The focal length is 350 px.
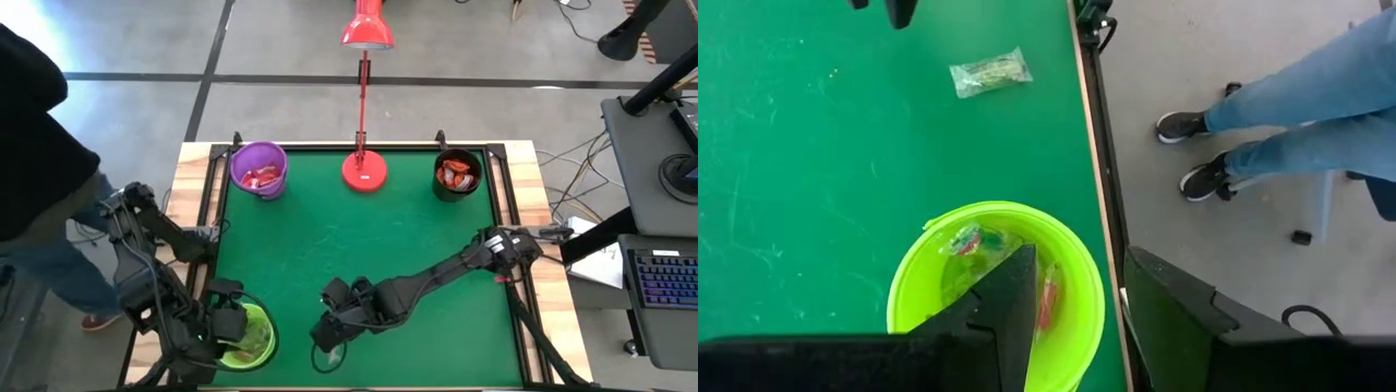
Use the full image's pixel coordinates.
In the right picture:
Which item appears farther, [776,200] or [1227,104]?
[1227,104]

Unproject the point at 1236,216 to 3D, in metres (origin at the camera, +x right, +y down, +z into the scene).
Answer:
(0.706, 0.064, 1.334)

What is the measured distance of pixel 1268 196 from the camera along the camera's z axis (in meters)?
1.368

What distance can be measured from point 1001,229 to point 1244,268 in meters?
1.289

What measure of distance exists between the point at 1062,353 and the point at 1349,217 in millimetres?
1689

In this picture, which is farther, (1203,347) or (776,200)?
(776,200)

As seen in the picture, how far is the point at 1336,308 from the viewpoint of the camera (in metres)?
1.402

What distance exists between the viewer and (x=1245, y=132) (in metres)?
1.370

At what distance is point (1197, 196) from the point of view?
1.267 metres

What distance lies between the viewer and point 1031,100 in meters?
0.376

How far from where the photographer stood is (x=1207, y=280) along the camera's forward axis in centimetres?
129.5

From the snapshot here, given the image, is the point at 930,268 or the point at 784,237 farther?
the point at 784,237

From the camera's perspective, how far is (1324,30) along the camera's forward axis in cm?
148.5

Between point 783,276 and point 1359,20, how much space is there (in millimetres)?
2167

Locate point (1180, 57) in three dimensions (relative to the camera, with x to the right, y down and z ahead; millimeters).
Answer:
(499, -545, 1345)

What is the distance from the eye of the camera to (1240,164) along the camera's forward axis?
115.7 cm

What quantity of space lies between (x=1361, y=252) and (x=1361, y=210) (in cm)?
17.1

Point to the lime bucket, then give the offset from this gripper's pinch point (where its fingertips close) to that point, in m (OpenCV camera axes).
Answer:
[911,289], offset (-0.109, 0.045, 0.140)
